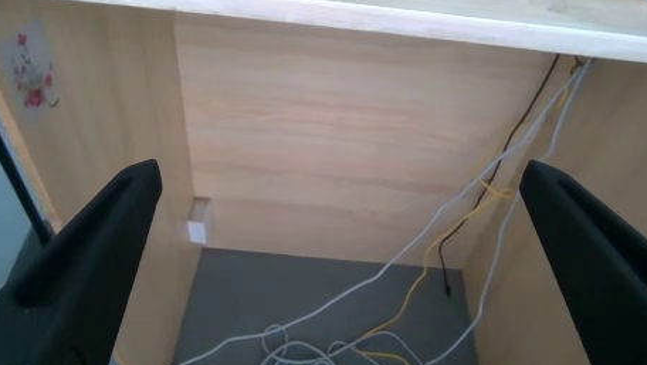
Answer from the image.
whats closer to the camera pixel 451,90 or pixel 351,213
pixel 451,90
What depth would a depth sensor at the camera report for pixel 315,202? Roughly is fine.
118 cm
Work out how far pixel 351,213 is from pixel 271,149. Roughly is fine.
28 cm
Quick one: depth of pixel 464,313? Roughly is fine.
125 cm
